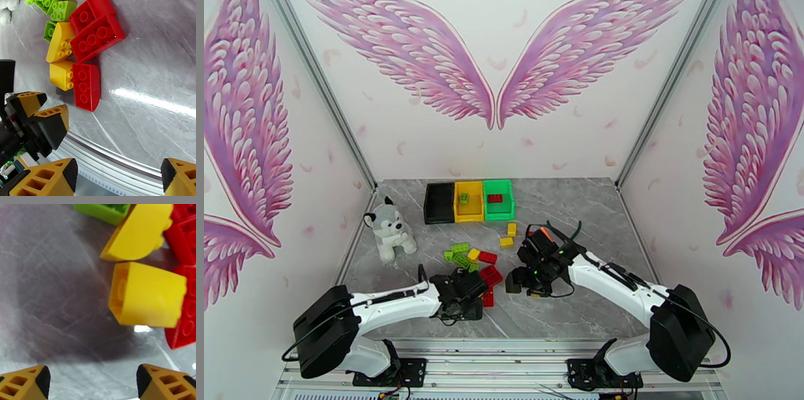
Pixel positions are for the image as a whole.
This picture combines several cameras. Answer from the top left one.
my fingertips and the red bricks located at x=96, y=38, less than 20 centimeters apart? Yes.
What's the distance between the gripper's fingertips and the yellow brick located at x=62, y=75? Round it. 14 centimeters.
